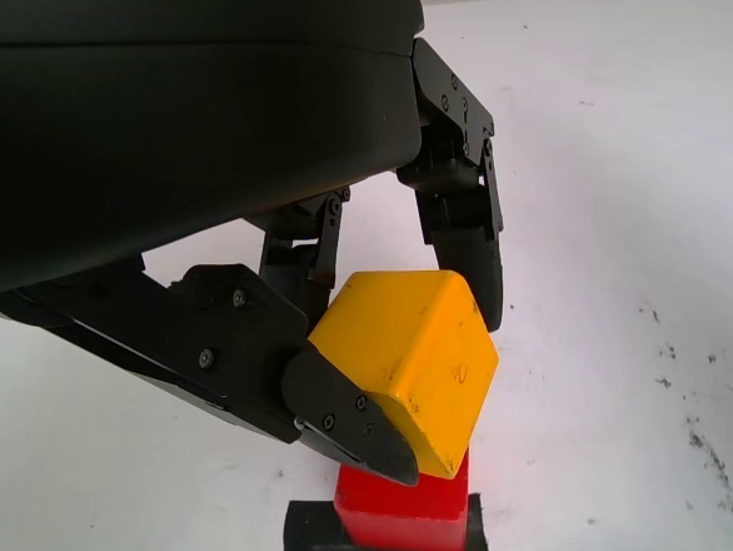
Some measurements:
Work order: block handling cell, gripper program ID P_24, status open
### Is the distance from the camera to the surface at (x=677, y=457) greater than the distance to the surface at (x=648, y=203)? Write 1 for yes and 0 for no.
0

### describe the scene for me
A black multi-fingered gripper is holding a yellow-orange block just above or against a red one. Black parts are visible around the red block at the bottom of the frame. The background is a whitish surface with scuffs and dark specks on the right.

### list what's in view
A black gripper, a yellow-orange block, a red block, some black parts by the red block, and a scuffed whitish surface.

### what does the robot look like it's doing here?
It looks like it's stacking blocks, either placing one on top of another or lifting it off.

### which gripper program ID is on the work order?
The gripper program ID is P_24.

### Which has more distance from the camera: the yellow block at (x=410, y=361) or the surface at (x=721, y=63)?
the surface at (x=721, y=63)

